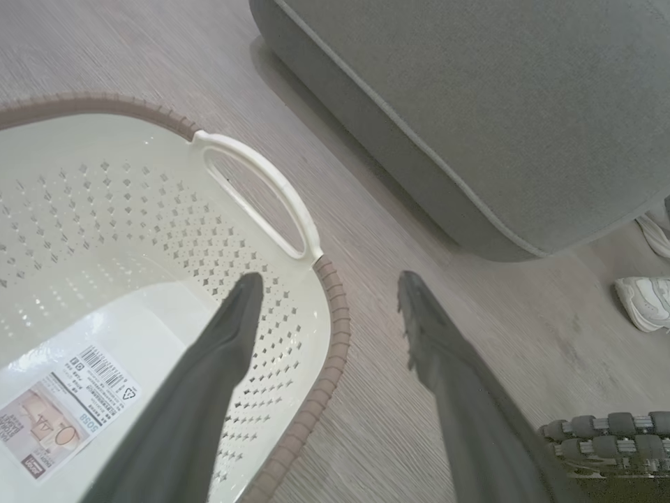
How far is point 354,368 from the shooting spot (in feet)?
1.215

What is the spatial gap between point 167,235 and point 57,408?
146 mm

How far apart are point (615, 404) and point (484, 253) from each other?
0.374m

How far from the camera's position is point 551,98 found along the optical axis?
1.011 ft

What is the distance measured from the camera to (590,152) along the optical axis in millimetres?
312

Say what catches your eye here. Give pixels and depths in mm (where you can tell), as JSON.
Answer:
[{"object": "white handle", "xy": [265, 195]}, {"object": "grey seat", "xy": [509, 105], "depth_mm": 331}, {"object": "basket", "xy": [336, 349], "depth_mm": 196}]

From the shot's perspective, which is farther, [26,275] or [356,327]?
[356,327]

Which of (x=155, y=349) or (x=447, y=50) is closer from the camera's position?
(x=155, y=349)

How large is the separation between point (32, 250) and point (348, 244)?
312 millimetres

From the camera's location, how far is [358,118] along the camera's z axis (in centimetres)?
45.3

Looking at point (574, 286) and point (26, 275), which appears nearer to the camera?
point (26, 275)

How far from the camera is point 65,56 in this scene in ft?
1.251

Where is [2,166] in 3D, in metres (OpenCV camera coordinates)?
(-0.194, -0.049, 0.190)

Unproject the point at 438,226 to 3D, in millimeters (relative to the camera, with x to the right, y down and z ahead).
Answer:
(150, -37, 491)

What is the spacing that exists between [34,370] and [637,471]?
51.6 cm

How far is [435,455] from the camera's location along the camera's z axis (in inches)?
14.45

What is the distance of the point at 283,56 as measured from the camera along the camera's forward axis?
19.10 inches

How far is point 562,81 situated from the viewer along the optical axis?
0.296m
